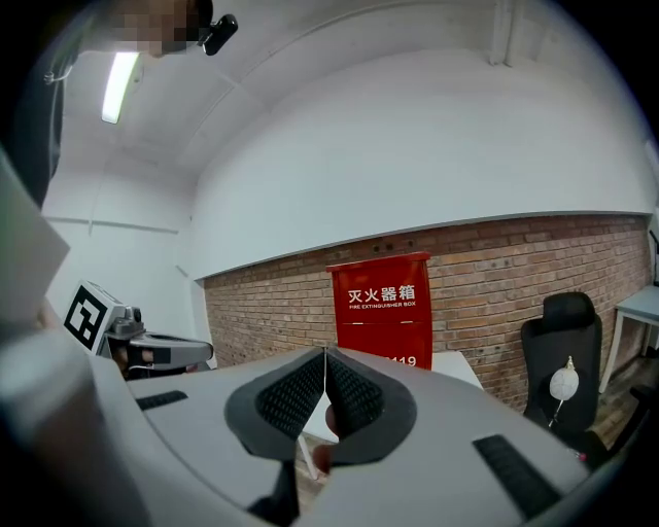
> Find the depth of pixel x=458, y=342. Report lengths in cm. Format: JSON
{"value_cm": 63.4}
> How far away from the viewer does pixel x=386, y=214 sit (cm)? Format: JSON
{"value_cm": 72.5}
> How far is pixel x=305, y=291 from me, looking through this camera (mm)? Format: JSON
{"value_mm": 1066}
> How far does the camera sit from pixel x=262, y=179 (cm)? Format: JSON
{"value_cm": 114.4}
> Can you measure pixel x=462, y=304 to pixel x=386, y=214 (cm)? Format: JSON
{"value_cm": 61.3}
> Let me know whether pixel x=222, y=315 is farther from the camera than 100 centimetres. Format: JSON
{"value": true}
